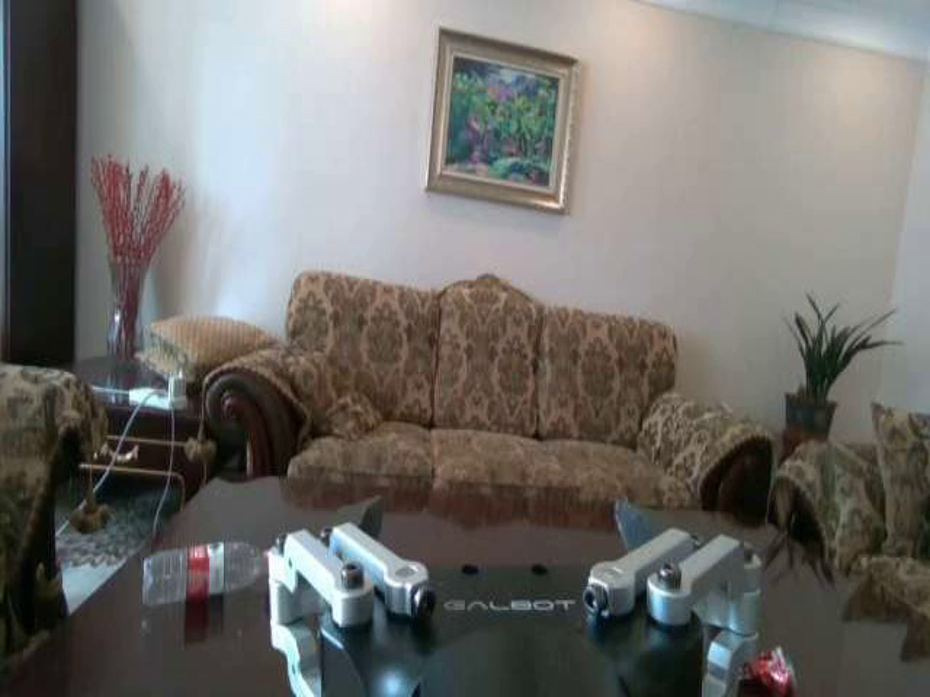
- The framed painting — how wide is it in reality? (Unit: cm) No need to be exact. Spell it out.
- seventy-eight centimetres
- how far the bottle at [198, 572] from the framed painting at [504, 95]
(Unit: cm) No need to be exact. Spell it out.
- two hundred thirty-seven centimetres
